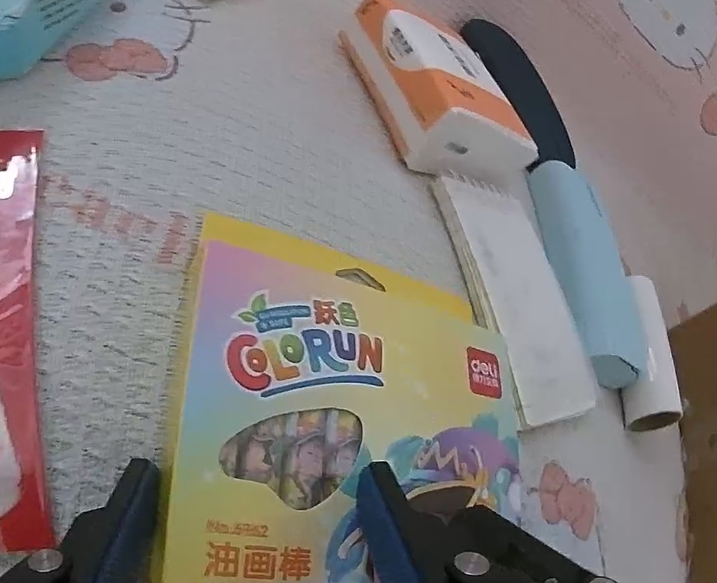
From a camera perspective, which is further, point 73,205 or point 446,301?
point 446,301

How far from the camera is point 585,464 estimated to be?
0.723ft

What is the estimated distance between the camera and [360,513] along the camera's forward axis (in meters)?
0.114

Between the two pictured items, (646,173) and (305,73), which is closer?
(305,73)

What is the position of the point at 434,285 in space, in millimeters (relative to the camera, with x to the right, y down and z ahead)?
(33, -3, 205)

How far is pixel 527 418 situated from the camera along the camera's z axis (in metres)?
0.193

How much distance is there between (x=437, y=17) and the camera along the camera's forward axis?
35.8cm

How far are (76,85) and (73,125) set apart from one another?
2.6 centimetres

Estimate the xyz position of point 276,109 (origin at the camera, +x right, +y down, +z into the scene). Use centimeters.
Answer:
(-3.5, -8.8, 21.0)

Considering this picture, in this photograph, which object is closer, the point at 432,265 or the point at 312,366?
the point at 312,366

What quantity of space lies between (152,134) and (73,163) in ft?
0.117

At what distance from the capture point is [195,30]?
0.693 feet

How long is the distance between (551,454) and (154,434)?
18.1 cm

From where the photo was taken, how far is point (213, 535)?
9.4 cm

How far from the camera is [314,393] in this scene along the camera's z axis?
0.127 meters

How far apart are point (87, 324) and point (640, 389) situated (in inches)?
11.86

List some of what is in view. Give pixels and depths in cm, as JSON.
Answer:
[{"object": "pastel box", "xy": [315, 455], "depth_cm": 11.8}]

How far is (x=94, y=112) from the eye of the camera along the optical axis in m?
0.153
